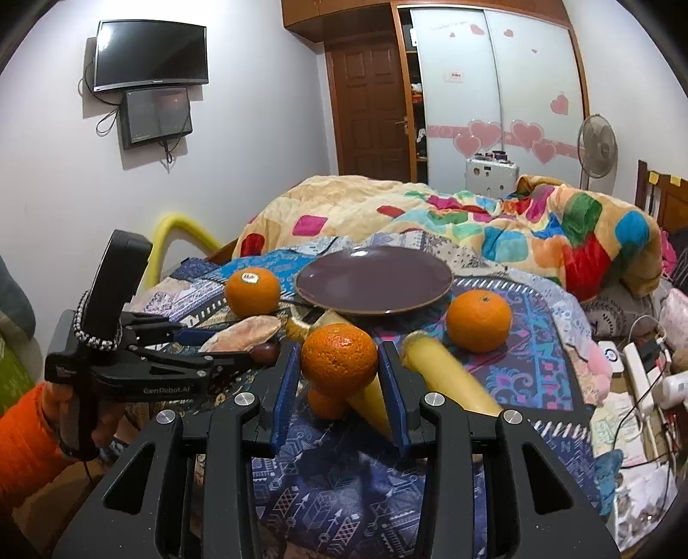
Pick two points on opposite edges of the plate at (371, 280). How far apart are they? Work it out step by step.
Physical size ≈ 19.0 cm
Opposite edges: (296, 280), (452, 280)
Size in the image = 452 - 296 = 156 px
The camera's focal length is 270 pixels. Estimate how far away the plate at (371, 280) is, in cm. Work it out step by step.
Depth = focal length * physical size / size in the image = 270 * 19.0 / 156 = 32.9 cm
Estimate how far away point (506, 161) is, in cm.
134.2
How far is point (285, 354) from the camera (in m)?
0.103
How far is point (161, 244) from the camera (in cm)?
108.3
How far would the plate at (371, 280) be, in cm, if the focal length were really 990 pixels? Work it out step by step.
Depth = focal length * physical size / size in the image = 990 * 19.0 / 156 = 120.6 cm
